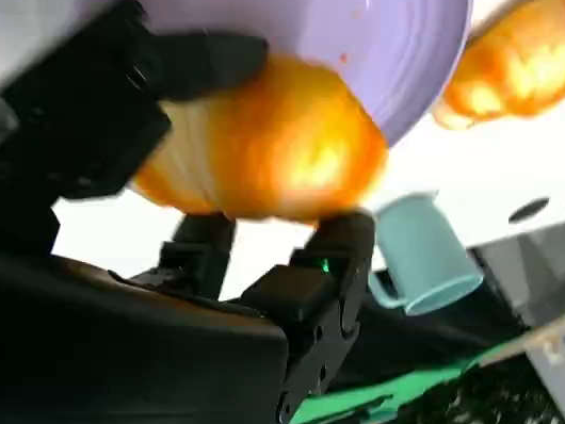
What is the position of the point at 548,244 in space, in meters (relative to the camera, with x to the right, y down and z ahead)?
(1.153, 0.141, 1.755)

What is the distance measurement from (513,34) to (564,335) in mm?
2093

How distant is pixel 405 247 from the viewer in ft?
1.235

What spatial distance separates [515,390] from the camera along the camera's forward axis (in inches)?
143.84

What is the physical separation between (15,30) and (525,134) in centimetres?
37.7

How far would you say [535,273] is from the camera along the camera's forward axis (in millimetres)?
1772

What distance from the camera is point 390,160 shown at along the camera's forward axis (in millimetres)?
330

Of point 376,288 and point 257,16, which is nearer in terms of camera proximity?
point 257,16

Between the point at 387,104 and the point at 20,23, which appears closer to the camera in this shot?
the point at 20,23

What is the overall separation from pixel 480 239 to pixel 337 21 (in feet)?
1.516

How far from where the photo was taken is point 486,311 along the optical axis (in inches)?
37.27

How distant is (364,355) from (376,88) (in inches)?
28.24

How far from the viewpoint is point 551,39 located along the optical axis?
222mm

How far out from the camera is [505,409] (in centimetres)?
366.5

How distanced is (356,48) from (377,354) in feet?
2.484

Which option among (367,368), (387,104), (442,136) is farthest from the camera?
(367,368)

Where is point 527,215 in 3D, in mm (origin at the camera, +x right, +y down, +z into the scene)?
(333, 5, 554)

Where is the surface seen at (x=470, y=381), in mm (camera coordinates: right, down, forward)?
(1785, 1617, 3821)

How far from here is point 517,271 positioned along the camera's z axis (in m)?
1.814

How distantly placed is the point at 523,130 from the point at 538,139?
0.117ft

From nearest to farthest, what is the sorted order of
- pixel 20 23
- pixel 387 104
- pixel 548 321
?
pixel 20 23
pixel 387 104
pixel 548 321

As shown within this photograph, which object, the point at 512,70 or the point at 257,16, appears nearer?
the point at 257,16

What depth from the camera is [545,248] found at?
69.32 inches
